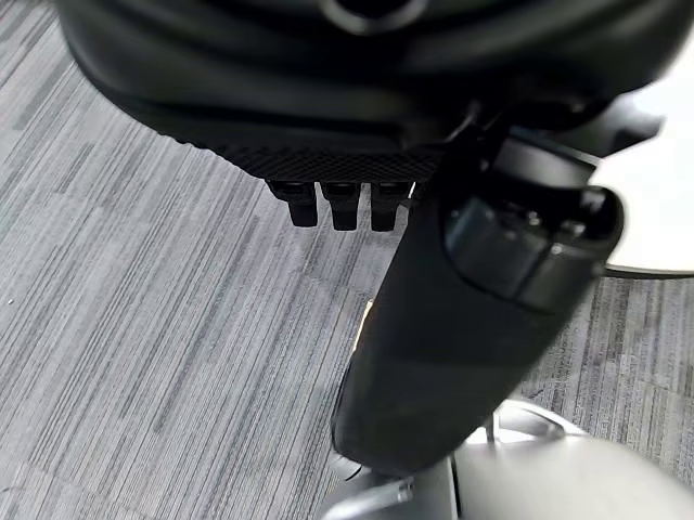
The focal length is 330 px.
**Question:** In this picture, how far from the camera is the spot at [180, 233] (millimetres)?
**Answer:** Around 700 millimeters.

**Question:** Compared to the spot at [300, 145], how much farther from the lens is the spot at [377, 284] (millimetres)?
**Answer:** Around 600 millimeters.

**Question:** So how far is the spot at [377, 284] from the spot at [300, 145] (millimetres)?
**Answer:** Around 603 millimeters.

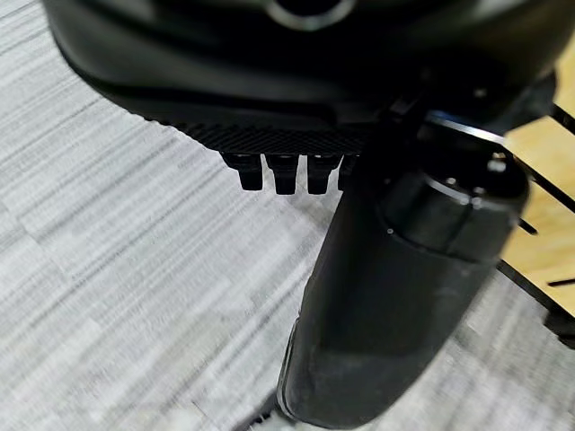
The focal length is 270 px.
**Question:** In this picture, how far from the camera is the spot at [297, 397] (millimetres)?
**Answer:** Around 79 millimeters.

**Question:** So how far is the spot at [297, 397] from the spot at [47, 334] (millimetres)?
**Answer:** Around 671 millimeters.

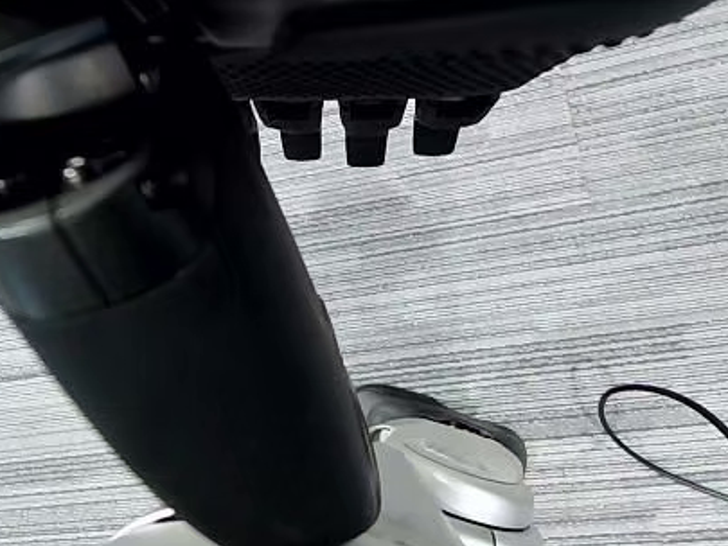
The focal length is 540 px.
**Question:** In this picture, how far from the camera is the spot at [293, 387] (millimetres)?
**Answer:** Around 70 millimeters.

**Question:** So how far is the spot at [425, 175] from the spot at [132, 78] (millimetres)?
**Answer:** Around 610 millimeters.

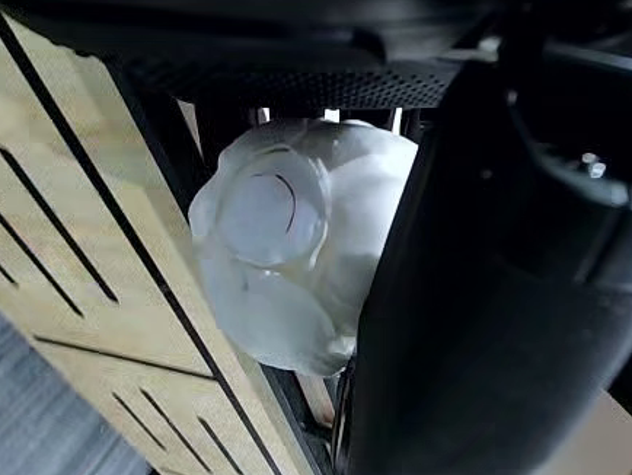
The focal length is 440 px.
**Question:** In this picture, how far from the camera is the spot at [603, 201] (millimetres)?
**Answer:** Around 42 millimeters.

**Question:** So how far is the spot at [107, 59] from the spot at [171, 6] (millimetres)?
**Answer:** Around 19 millimeters.

